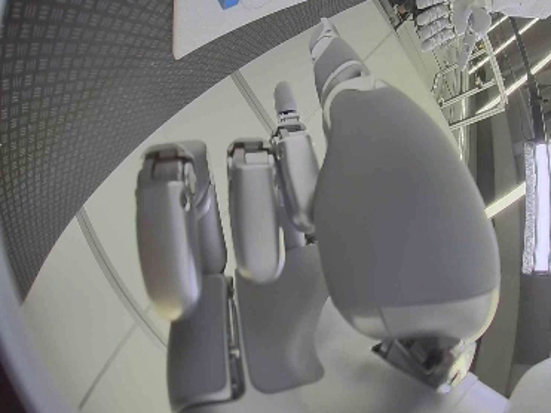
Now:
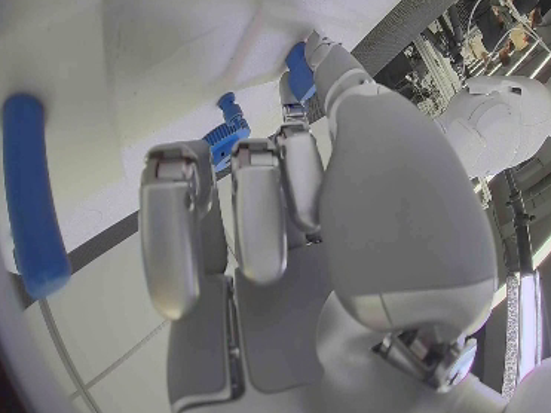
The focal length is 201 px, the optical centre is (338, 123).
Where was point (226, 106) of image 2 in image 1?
out of view
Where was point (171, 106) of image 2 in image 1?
out of view
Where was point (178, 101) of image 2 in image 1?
out of view
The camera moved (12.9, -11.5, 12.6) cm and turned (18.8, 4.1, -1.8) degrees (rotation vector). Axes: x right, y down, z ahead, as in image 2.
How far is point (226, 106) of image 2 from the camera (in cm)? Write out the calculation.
Match in image 1: out of view, so can't triangulate
Estimated depth ≈ 12.8 cm
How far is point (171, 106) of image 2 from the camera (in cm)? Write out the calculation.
Match in image 1: out of view, so can't triangulate
Estimated depth ≈ 8.8 cm
